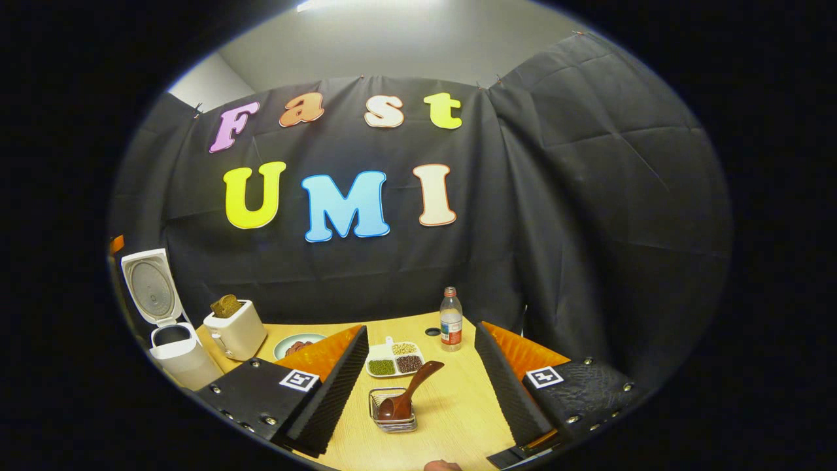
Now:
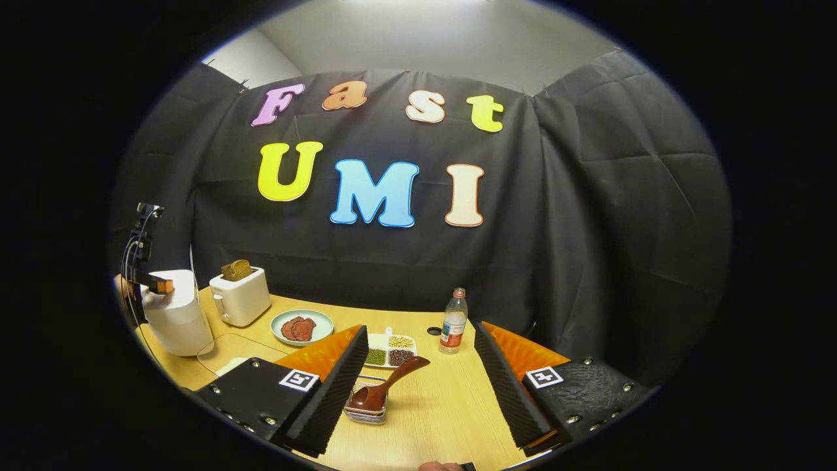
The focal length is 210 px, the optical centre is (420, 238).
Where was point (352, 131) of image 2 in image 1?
[313, 146]
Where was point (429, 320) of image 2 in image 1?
[425, 322]
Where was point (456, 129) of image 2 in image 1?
[417, 131]
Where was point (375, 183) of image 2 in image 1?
[345, 196]
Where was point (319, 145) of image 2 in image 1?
[282, 165]
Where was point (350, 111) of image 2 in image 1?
[308, 125]
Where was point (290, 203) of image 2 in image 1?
[262, 228]
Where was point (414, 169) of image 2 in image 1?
[381, 176]
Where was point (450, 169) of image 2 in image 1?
[416, 171]
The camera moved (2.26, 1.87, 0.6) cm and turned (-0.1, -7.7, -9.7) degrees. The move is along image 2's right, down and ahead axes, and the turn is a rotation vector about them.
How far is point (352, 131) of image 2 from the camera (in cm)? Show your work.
In image 1: (313, 146)
Lens distortion: too large to triangulate
Depth: about 78.9 cm
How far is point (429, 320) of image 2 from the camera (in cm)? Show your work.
In image 1: (425, 322)
Lens distortion: too large to triangulate
Depth: about 69.7 cm
